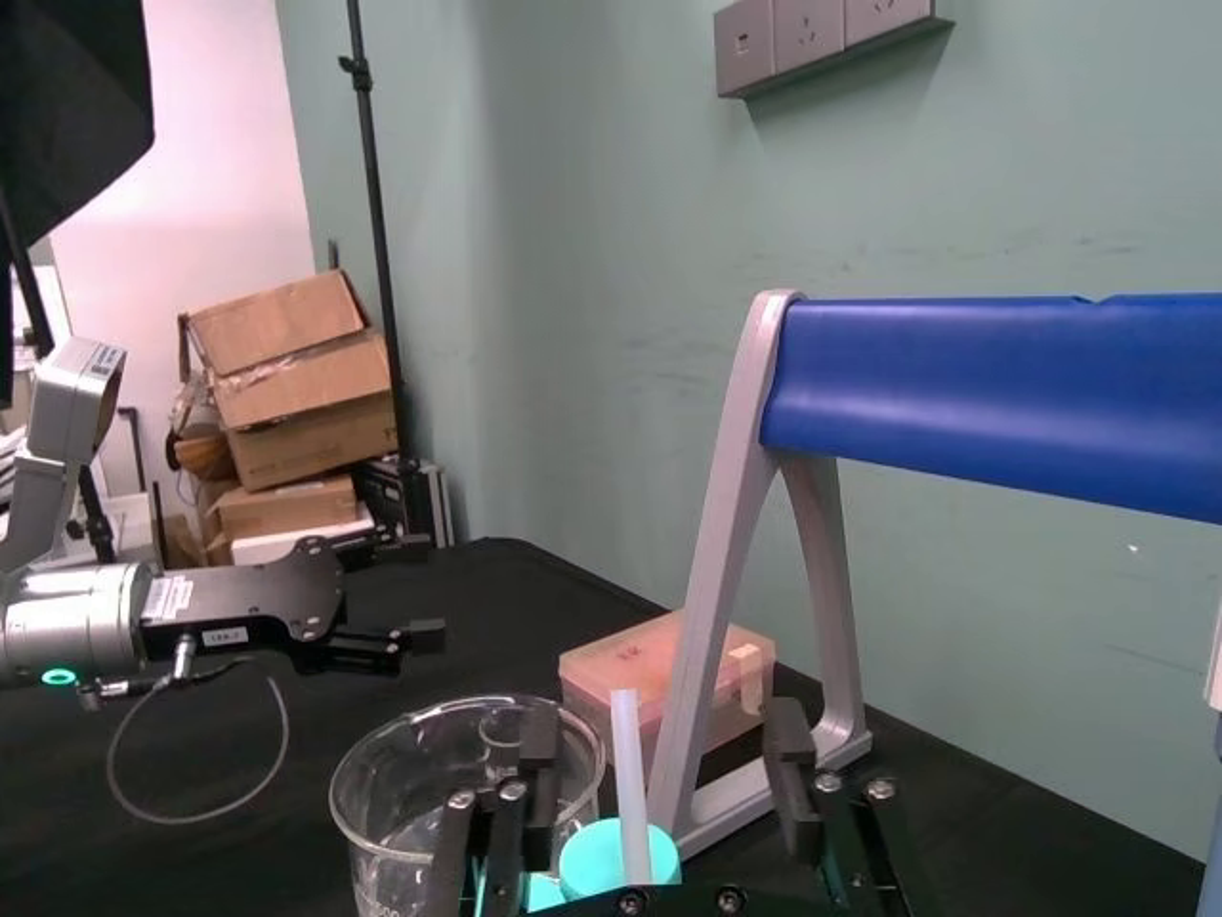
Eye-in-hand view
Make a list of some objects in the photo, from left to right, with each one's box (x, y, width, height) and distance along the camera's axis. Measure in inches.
- black light stand: [0, 185, 116, 379]; 40.0 in
- black softbox: [0, 0, 153, 329]; 41.4 in
- cardboard box: [187, 269, 180, 105]; 66.3 in
- cardboard box: [210, 474, 147, 67]; 65.7 in
- cardboard box: [229, 392, 168, 99]; 69.9 in
- clear glass beaker: [328, 695, 277, 222]; 11.3 in
- cardboard box: [559, 609, 216, 165]; 18.6 in
- turquoise cup with straw: [559, 690, 123, 212]; 8.3 in
- blue and white rack: [649, 290, 573, 566]; 9.4 in

